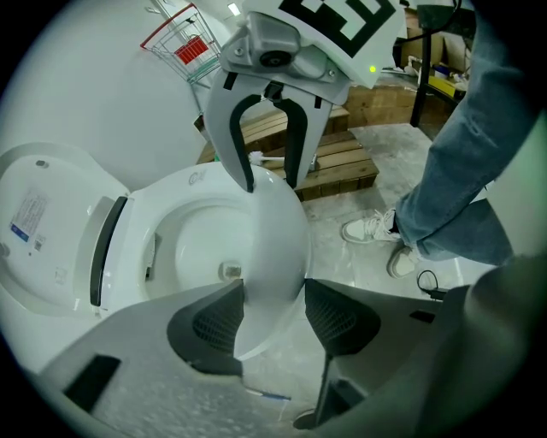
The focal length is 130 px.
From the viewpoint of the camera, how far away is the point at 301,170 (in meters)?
0.12

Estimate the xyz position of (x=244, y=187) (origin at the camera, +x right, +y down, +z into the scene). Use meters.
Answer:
(-0.032, -0.031, 0.135)

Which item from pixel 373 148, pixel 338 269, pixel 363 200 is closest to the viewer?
pixel 338 269

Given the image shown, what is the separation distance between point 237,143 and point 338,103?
0.298 ft

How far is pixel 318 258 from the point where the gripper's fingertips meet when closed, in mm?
452

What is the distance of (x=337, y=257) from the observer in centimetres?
48.4

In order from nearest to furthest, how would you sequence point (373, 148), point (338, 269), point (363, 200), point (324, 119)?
point (324, 119)
point (338, 269)
point (363, 200)
point (373, 148)

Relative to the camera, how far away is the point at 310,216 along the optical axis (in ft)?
1.94

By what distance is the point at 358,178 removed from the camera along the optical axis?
19.31 inches

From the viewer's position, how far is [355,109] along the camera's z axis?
0.63 m

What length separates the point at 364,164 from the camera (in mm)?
495

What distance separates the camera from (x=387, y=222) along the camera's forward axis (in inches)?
14.46

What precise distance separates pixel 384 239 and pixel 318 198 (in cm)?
33.9

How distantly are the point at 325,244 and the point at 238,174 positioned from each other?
0.50m

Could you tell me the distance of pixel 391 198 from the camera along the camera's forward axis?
0.49 m

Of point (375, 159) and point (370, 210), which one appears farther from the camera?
point (375, 159)

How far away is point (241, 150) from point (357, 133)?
1.00 m

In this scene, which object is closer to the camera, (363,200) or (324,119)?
(324,119)

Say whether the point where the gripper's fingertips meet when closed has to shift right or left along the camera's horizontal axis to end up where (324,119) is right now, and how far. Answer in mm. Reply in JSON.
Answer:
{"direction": "right", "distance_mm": 33}

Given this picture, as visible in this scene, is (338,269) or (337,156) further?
(337,156)

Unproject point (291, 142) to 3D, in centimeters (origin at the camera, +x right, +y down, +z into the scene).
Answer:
(1.7, -6.9, 11.0)

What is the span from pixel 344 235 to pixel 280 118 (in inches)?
30.07

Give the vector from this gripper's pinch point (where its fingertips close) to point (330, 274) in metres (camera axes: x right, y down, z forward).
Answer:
(0.216, 0.174, 0.357)

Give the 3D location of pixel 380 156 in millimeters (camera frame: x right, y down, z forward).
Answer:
(623, -351, 591)

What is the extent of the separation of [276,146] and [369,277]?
0.80m

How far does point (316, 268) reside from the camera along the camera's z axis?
0.49 m

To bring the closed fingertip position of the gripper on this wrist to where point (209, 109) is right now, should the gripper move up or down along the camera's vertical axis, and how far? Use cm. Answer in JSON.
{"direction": "up", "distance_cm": 13.3}
